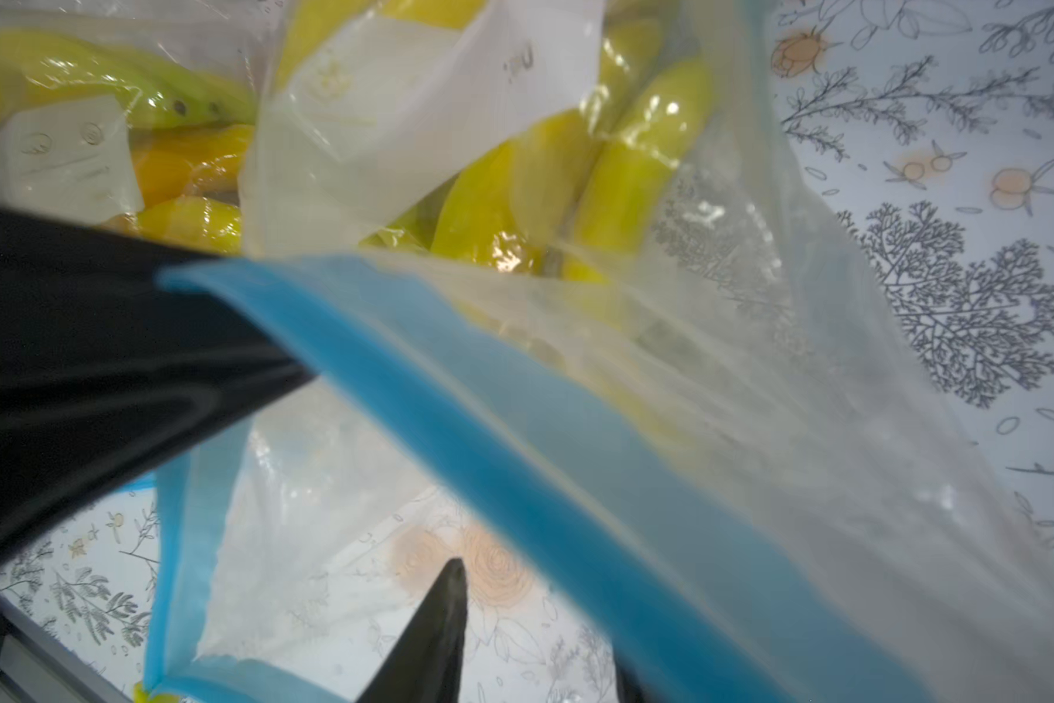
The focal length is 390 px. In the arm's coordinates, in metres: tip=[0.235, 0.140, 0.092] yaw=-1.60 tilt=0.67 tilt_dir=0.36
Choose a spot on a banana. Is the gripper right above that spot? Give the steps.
Banana: pixel (68, 69)
Spot straight below the gripper: (588, 507)
Offset right in the picture ≈ -0.226 m
Offset up in the picture ≈ 0.182 m
Picture right, in the arm's axes = (cos(yaw), sin(yaw)) = (cos(-1.60), sin(-1.60)) = (-0.029, -1.000)
Picture up, in the arm's axes = (-sin(yaw), cos(yaw)) = (1.000, -0.029)
Move = offset right · picture right + offset up · picture up = -0.226 · (-0.029, -1.000) + 0.182 · (1.000, -0.029) = (0.189, 0.221) m
Goal = tip + move = (0.235, 0.140) + (0.189, 0.221) = (0.424, 0.361) m
Distance to move = √(0.189² + 0.221²) = 0.291 m
Lined up (within 0.02 m)? 0.291 ≥ 0.02, so no
